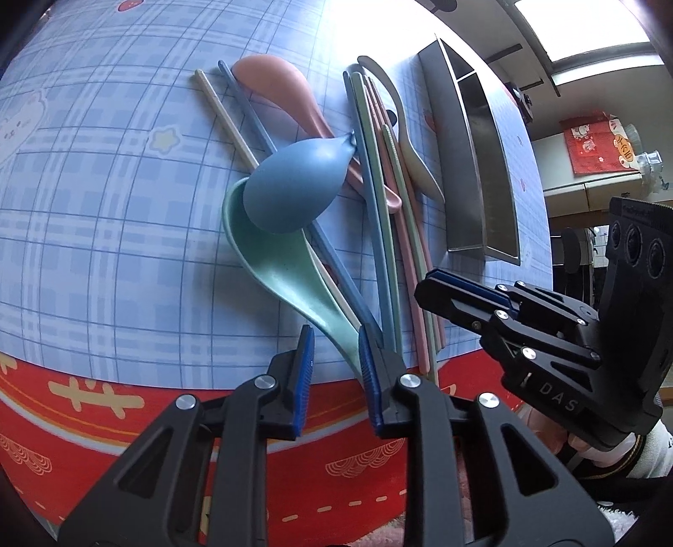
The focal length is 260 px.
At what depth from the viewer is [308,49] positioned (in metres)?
0.151

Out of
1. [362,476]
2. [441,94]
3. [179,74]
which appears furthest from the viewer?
[441,94]

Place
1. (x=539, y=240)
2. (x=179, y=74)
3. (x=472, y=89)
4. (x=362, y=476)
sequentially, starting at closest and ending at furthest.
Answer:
1. (x=179, y=74)
2. (x=362, y=476)
3. (x=472, y=89)
4. (x=539, y=240)

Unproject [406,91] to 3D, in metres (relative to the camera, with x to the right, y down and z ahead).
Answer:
(0.069, -0.177, 0.207)

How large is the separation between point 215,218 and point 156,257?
3.6 centimetres

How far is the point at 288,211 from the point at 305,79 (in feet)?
0.307

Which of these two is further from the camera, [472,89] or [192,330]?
[472,89]

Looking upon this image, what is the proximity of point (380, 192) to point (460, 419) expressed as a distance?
0.417 feet

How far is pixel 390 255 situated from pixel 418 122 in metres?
0.151

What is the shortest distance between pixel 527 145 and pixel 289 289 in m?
0.700

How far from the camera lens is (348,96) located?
0.499ft

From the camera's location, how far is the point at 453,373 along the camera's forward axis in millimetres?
212

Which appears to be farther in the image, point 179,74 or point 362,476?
point 362,476

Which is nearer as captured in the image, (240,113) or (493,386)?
(240,113)

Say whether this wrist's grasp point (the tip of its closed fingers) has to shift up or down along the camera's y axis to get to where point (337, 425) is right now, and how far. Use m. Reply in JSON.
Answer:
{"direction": "down", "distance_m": 0.065}

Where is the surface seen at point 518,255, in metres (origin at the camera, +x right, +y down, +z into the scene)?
(0.190, -0.016, 0.222)

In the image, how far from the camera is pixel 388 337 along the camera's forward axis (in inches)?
5.97

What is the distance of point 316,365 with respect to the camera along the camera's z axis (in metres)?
0.141

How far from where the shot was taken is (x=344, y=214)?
0.516 ft

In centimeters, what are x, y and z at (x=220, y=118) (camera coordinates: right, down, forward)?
(-6.5, -8.5, 11.7)

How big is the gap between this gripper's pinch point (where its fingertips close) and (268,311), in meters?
0.037

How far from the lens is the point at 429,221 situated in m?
0.202

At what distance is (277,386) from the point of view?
0.077 m

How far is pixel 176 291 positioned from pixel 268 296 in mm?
47

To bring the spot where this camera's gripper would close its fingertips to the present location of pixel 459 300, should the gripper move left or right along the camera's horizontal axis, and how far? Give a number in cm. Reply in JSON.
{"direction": "right", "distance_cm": 6.5}

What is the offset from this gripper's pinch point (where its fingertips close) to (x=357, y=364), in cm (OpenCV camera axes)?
(1.2, 1.7, 0.4)

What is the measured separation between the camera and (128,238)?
0.093m
